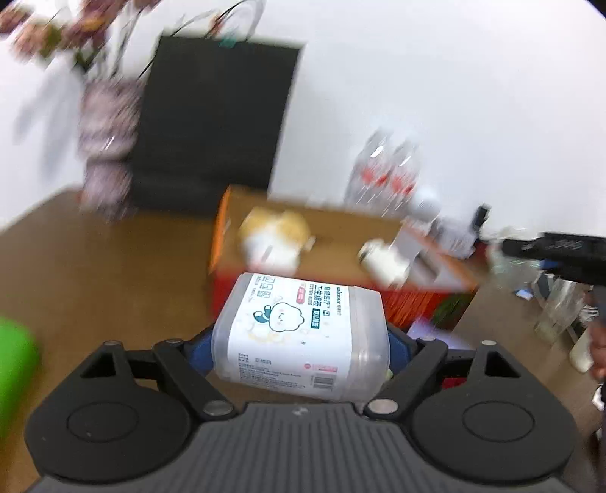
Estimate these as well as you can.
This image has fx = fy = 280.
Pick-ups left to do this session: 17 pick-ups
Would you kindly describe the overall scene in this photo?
A black gripper is holding a labelled plastic container above a brown table. Behind it are an open cardboard box with a few items inside, a tall black bag, a vase of flowers and some clear bottles. The wall in the background is plain and white.
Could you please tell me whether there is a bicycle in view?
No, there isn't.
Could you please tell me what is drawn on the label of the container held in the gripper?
A smiling cloud-like cartoon
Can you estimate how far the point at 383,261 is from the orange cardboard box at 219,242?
261 millimeters
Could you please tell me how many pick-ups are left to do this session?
There are 17 pick-ups left to do this session.
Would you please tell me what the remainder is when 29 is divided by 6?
The remainder is 5 when 29 is divided by 6.
